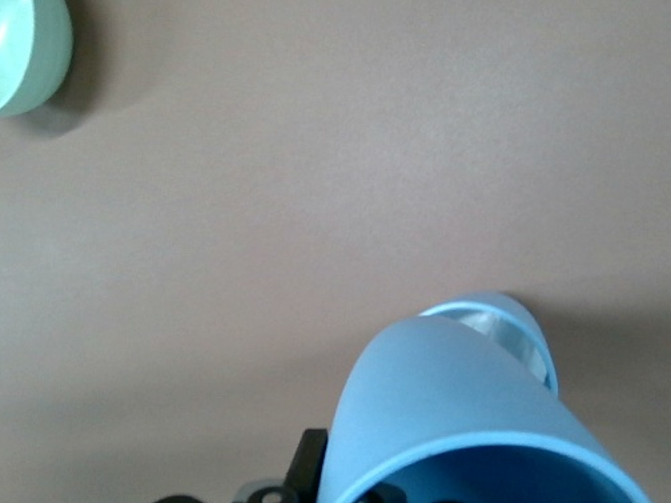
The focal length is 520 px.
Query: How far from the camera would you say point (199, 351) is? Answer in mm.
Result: 413 millimetres.
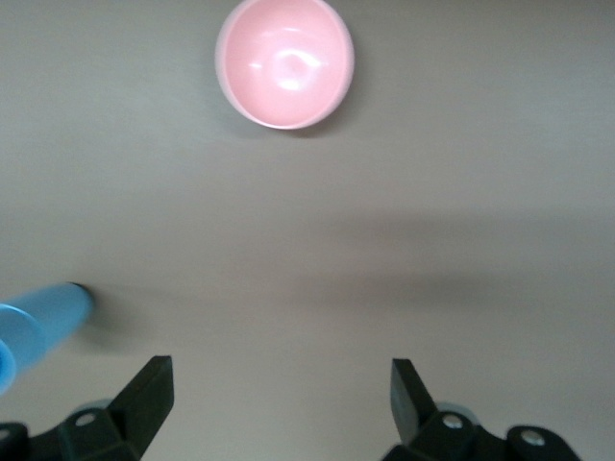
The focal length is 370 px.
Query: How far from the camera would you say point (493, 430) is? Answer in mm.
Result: 526 millimetres.
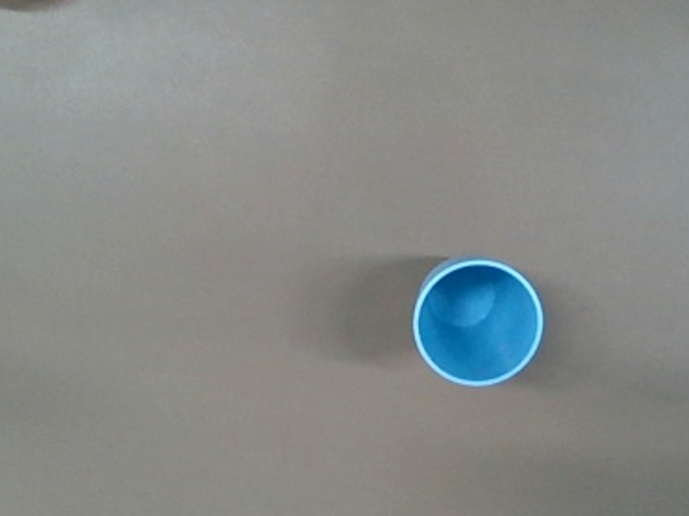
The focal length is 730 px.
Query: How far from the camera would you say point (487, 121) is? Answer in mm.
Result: 534 millimetres.
